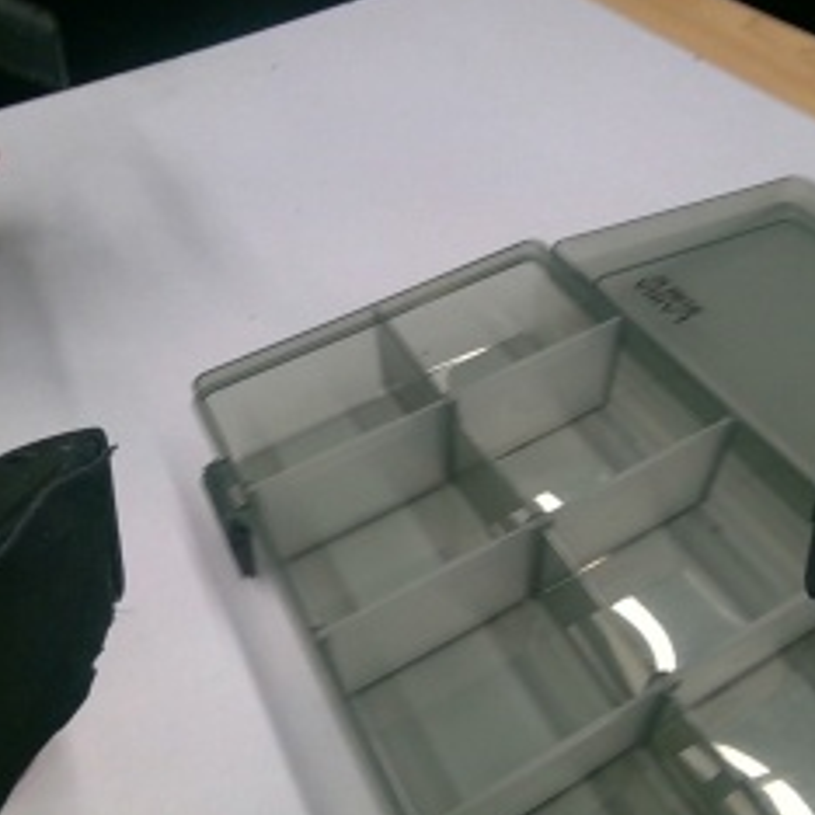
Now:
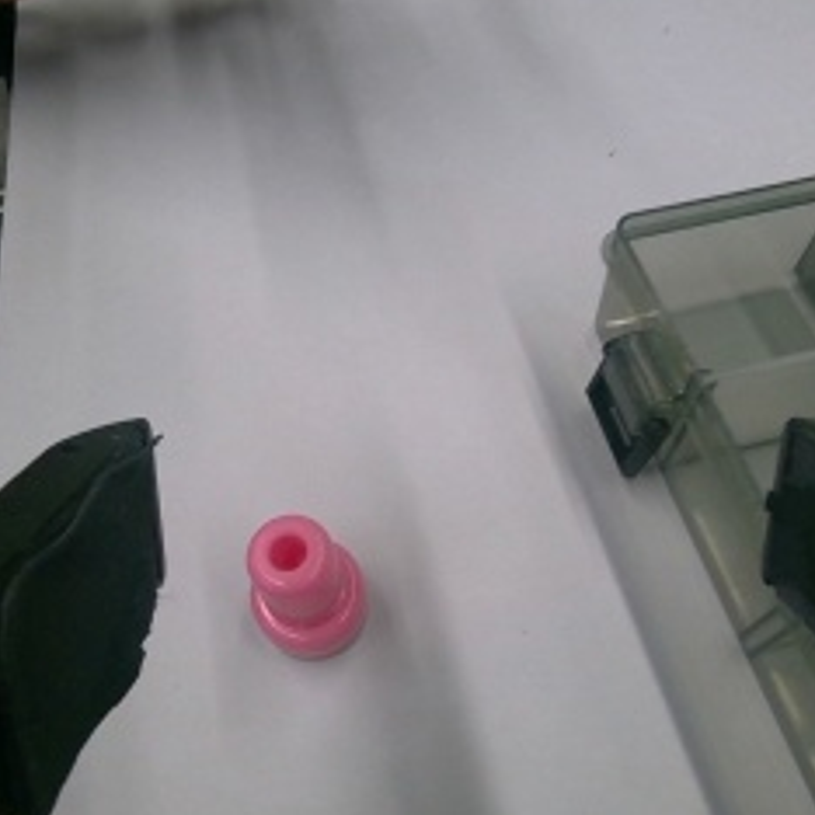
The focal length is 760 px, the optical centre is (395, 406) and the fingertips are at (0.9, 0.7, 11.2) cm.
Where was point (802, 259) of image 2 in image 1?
[384, 374]
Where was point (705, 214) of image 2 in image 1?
[266, 361]
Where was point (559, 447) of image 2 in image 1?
[201, 563]
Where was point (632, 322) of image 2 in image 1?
[214, 458]
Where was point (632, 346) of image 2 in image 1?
[210, 475]
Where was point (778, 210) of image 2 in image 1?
[329, 345]
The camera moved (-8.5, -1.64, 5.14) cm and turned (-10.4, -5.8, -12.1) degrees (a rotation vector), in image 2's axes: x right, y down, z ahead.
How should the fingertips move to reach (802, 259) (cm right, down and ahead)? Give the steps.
Same point in image 1: (384, 374)
Lens distortion: small
Corrected for the turn = (384, 374) rotated by (10.4, 5.8, 12.1) degrees = (483, 240)
Parallax in x = 483 − 802 = -319 px
Pixels from centre = 483 − 395 = 88 px
Depth = (focal length × move right − pixels from centre × move ahead) / parallax = (760 × (-8.5) − 88 × 5.14) / (-319) = (-6460 − 452.32) / (-319) = -6912.32 / (-319) = 21.7 cm
Right of the camera = (x − centre x) × depth / focal length = (802 − 395) × 21.7 / 760 = 11.6 cm
Down from the camera = (y − centre y) × depth / focal length = (259 − 406) × 21.7 / 760 = -4.2 cm
From the fingertips = (right, down, depth) − fingertips = (11.6, -4.2, 21.7) − (0.9, 0.7, 11.2) = (10.7, -4.9, 10.5) cm
Between the fingers? no
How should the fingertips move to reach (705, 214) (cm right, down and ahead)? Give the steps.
Same point in image 1: (266, 361)
Lens distortion: small
Corrected for the turn = (266, 361) rotated by (10.4, 5.8, 12.1) degrees = (368, 203)
Parallax in x = 368 − 705 = -337 px
Pixels from centre = 368 − 395 = -27 px
Depth = (focal length × move right − pixels from centre × move ahead) / parallax = (760 × (-8.5) − (-27) × 5.14) / (-337) = (-6460 − (-138.78)) / (-337) = -6321.22 / (-337) = 18.8 cm
Right of the camera = (x − centre x) × depth / focal length = (705 − 395) × 18.8 / 760 = 7.7 cm
Down from the camera = (y − centre y) × depth / focal length = (214 − 406) × 18.8 / 760 = -4.7 cm
From the fingertips = (right, down, depth) − fingertips = (7.7, -4.7, 18.8) − (0.9, 0.7, 11.2) = (6.8, -5.4, 7.6) cm
Between the fingers? no
